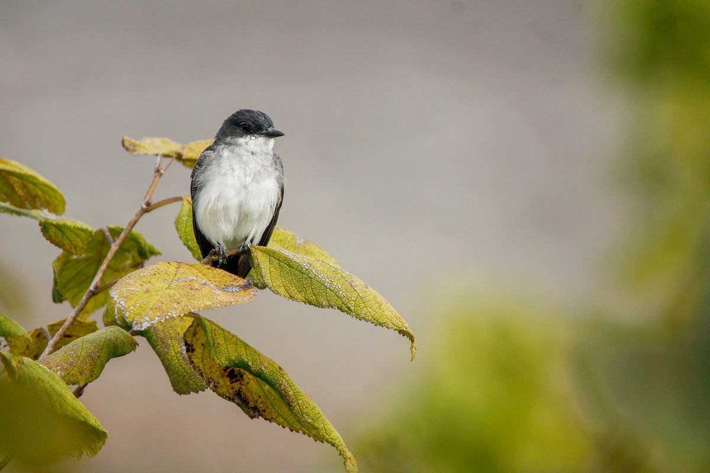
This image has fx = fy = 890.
How far is the green leaf at x=325, y=287 from me, looking through this camera (metres)? Reply in plain English.
Answer: I'd say 0.629 metres.
Please report the distance between the lens and the point at x=10, y=180. (Unit: metres) Reply in plain English.
Answer: Maybe 0.735 metres.
Is the separation between the brown twig at x=107, y=258 and the camera under 0.28 metres? Return a boolean.
Answer: false
